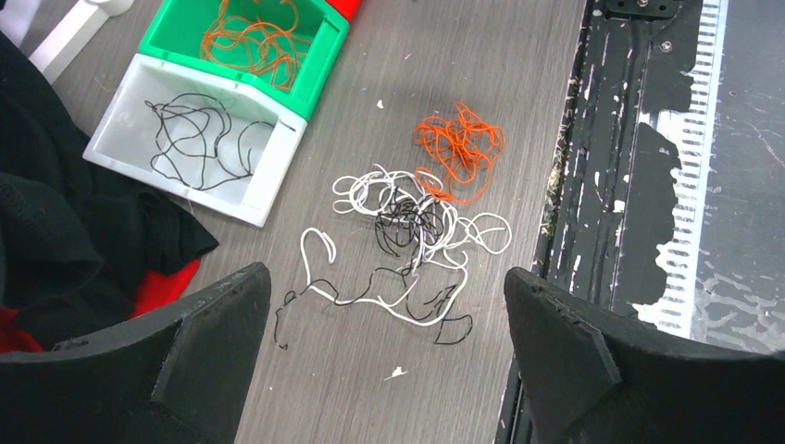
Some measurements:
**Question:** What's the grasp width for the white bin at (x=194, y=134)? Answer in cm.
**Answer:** 12 cm, roughly.

